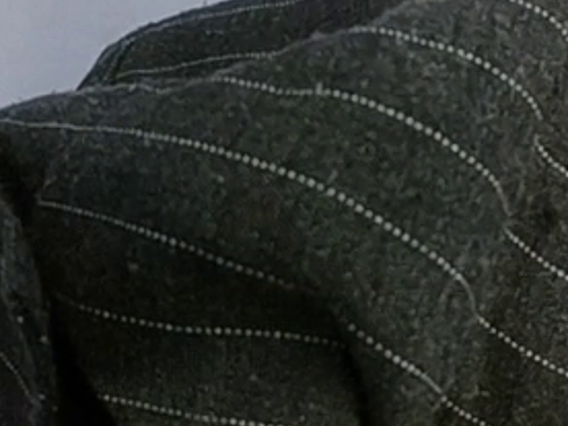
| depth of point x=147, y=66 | 114 mm |
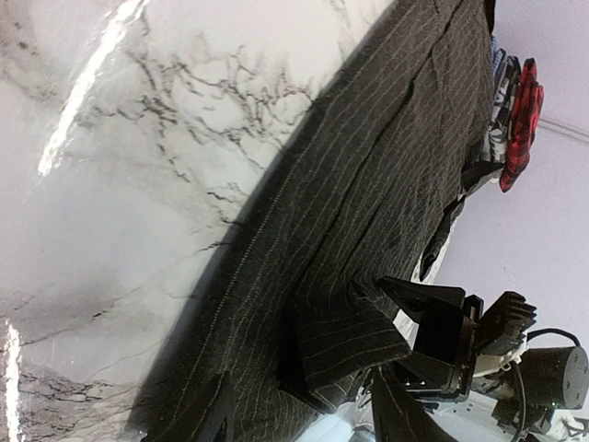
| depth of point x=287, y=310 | 162 mm |
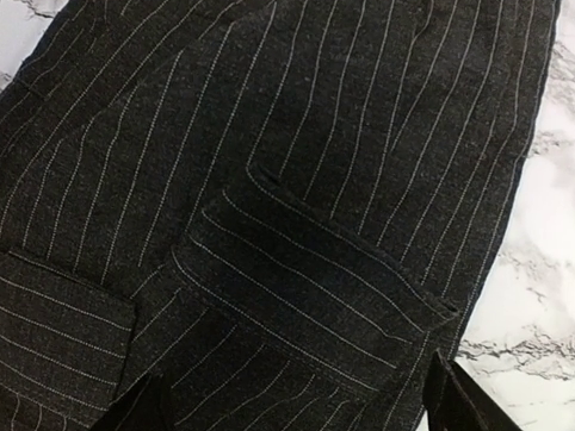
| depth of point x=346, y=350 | 147 mm |
